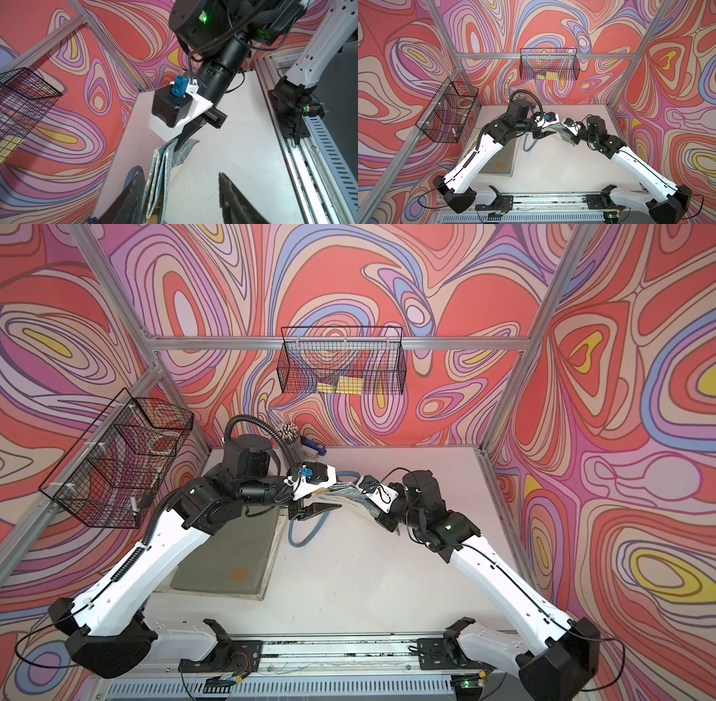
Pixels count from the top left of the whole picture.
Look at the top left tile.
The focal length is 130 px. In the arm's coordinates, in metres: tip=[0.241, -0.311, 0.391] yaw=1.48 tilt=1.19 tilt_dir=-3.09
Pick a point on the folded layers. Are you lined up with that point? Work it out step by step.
Folded layers: pixel (160, 171)
Going straight down, the gripper lands at: (224, 210)
Offset right in the image ≈ -0.040 m
Offset up in the image ≈ 0.021 m
Image right, in the arm's axes = (cos(yaw), sin(yaw)) = (cos(1.48), sin(1.48)) = (0.091, 0.996)
Image up, in the arm's axes = (-sin(yaw), cos(yaw)) = (-0.996, 0.091)
Move = offset right · image right + offset up · image up = -0.040 · (0.091, 0.996) + 0.021 · (-0.996, 0.091) = (-0.025, -0.038) m
Goal = tip + move = (0.241, -0.311) + (-0.025, -0.038) = (0.216, -0.349) m
Length of the move = √((-0.025)² + (-0.038)²) = 0.045 m
Lined up (within 0.02 m)? 0.045 ≥ 0.02, so no
